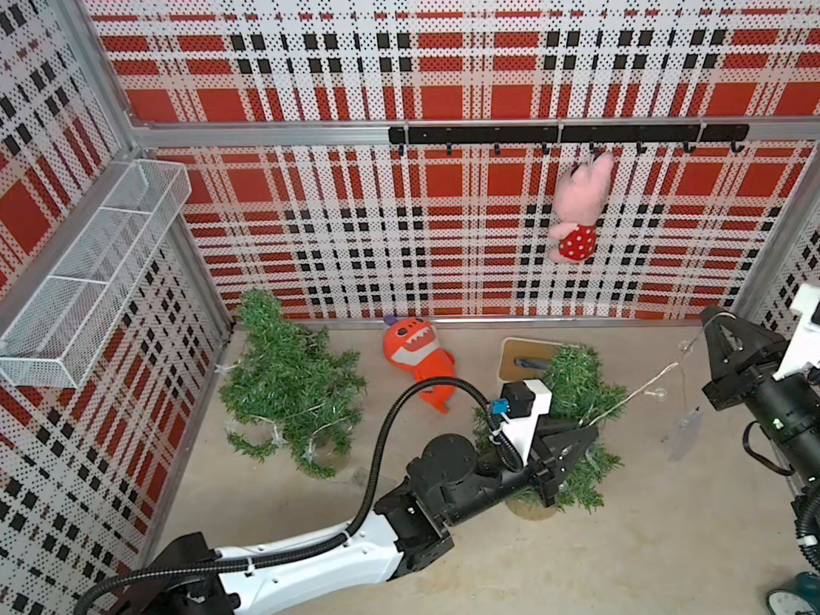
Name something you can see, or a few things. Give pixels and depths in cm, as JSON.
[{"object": "green christmas tree wooden base", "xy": [283, 361], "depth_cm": 76.8}, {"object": "white wire mesh basket", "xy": [140, 213], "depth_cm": 79.1}, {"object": "pink plush pig toy", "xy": [581, 195], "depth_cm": 92.5}, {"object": "black hook rail", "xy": [687, 133], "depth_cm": 90.0}]
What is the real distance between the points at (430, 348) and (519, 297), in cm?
30.1
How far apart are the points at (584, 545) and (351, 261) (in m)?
0.738
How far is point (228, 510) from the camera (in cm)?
95.3
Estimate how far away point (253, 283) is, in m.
1.197
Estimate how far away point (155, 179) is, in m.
0.927
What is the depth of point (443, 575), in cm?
87.4
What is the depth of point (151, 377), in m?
0.997
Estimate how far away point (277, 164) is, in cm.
97.9
